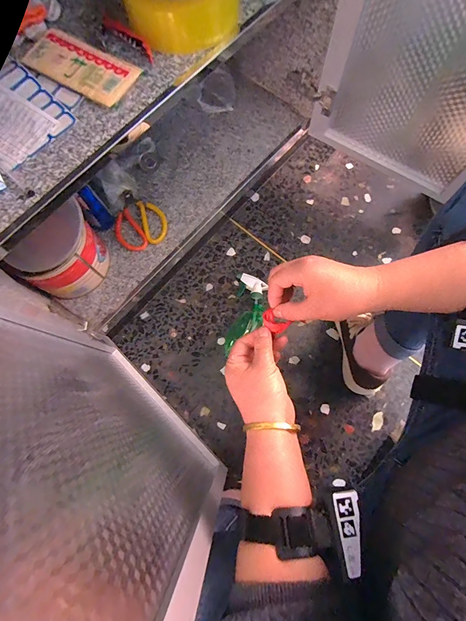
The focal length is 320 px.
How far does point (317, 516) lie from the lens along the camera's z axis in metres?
0.291

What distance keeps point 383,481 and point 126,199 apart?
0.652 meters

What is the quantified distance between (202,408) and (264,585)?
455 mm

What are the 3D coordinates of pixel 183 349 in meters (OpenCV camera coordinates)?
(-0.111, 0.089, 0.728)

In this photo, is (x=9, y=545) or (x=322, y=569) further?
(x=322, y=569)

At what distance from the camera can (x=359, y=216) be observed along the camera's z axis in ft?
2.626

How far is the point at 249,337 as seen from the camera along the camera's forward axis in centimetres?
37.1

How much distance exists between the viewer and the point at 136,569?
204 millimetres

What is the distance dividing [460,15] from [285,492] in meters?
0.651

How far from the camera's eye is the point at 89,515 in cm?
21.1

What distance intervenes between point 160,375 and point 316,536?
49.1 centimetres

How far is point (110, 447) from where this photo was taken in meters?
0.310

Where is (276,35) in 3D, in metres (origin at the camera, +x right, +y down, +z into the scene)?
(0.084, -0.536, 0.626)

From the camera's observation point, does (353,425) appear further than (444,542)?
Yes

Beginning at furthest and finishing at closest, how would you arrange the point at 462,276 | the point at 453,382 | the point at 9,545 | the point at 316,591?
the point at 453,382 > the point at 462,276 > the point at 316,591 > the point at 9,545

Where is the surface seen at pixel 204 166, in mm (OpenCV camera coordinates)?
(-61, -312, 696)

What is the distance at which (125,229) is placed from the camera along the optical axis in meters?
0.658

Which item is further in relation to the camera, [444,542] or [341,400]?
[341,400]

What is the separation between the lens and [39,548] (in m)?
0.163

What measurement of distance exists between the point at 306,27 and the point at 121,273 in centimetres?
56.2

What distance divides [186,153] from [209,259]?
0.238m

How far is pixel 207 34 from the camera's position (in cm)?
40.6

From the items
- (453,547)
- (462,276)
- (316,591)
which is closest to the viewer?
(453,547)
